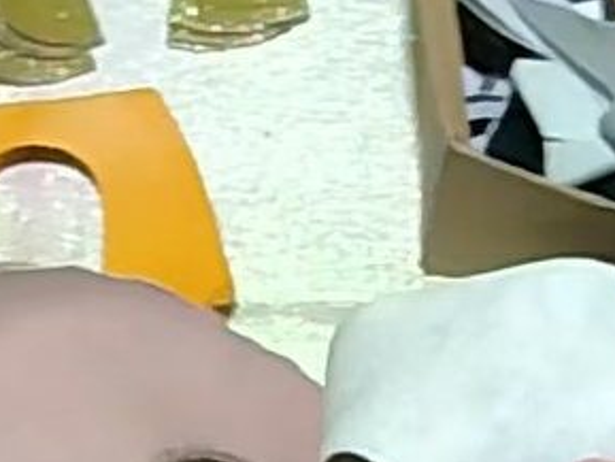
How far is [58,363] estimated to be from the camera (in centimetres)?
40.2

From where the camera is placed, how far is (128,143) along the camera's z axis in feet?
2.10

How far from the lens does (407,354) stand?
416 millimetres

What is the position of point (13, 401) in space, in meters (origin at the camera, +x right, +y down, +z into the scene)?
(-0.088, 0.051, 0.396)

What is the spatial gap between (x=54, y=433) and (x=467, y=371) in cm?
12.5

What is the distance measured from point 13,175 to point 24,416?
261 millimetres

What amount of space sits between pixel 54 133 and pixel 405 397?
0.972ft

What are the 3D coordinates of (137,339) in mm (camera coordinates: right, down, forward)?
(-53, 34, 416)

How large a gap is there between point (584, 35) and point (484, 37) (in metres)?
0.04

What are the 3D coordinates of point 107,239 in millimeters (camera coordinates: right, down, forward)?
(-94, 4, 623)

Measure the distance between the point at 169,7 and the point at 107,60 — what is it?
0.04 meters

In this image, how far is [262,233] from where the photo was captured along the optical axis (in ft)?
2.08

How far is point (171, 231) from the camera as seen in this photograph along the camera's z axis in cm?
62.4

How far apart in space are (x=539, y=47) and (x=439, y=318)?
21.3cm

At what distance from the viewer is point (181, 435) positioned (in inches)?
16.38

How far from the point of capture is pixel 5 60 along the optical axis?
666 mm

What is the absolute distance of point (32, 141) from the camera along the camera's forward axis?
64.1cm

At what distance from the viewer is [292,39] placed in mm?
685
